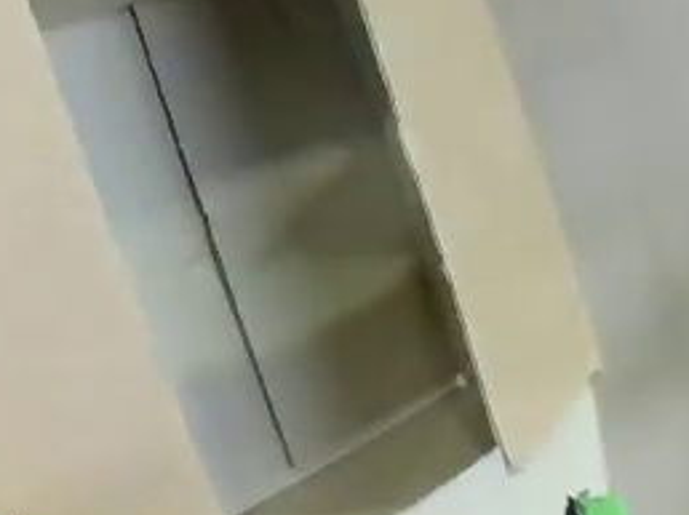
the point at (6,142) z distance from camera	25.7 cm
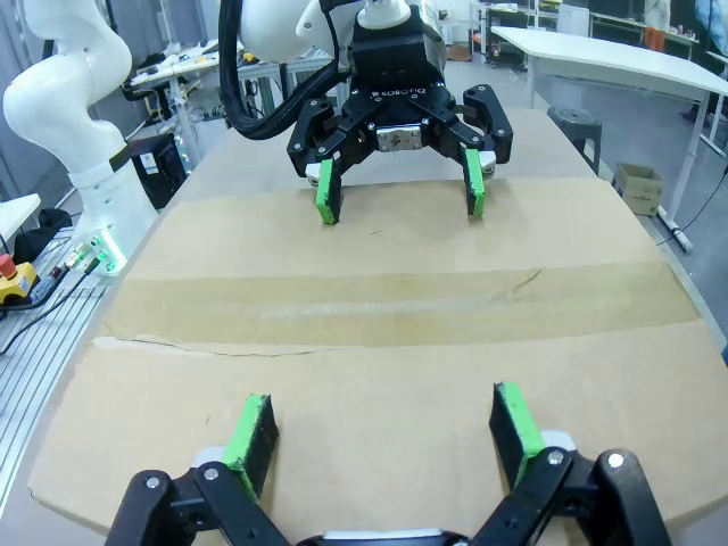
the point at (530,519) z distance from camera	7.5 cm
